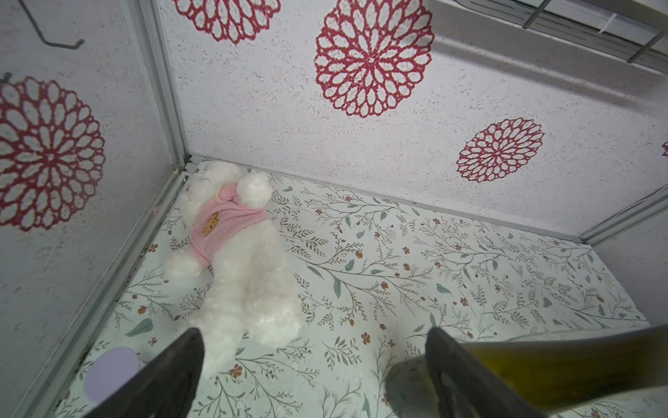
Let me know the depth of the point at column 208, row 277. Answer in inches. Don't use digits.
fifteen inches

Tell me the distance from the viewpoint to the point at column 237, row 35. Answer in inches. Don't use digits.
sixteen inches

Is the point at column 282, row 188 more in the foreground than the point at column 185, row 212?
no

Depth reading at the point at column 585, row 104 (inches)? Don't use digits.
eighteen inches

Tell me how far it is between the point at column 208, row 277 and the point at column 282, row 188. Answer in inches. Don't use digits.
nine inches

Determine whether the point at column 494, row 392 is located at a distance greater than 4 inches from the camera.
no

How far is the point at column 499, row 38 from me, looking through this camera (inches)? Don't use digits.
fifteen inches

